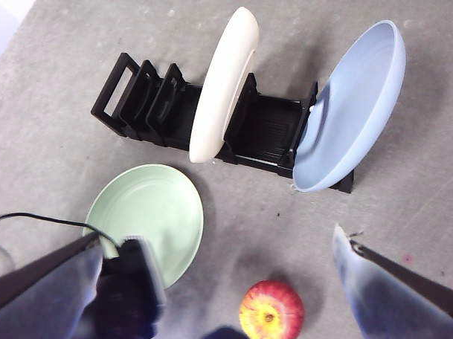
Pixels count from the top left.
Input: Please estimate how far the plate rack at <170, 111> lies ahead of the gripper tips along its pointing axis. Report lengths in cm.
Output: 44.0 cm.
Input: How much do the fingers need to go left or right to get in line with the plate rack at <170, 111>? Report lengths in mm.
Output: Left 82 mm.
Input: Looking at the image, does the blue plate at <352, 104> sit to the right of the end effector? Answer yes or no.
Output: Yes.
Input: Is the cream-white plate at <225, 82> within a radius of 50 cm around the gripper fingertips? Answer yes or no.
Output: Yes.
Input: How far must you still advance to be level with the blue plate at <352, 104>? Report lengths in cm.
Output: 29.0 cm.
